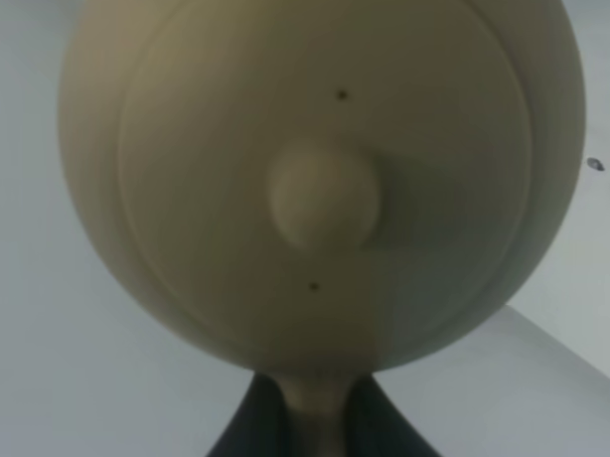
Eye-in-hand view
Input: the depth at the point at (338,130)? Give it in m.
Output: 0.085
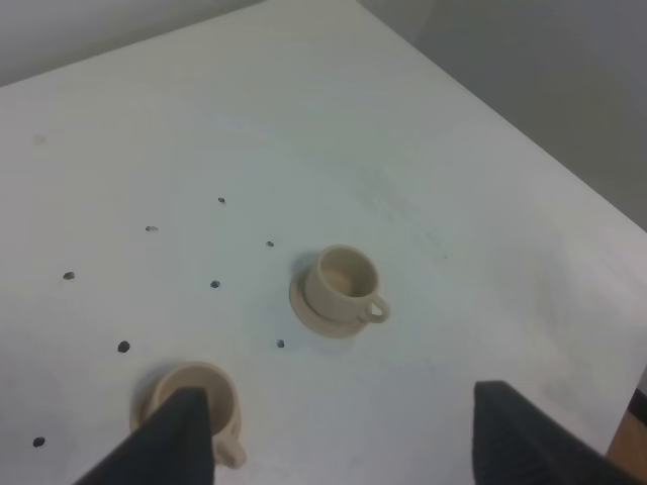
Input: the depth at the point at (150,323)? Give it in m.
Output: 0.440
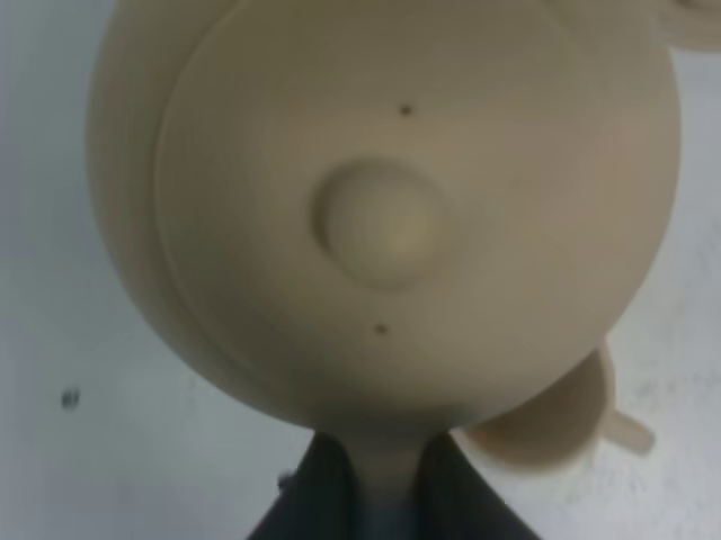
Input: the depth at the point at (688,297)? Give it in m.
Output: 0.254
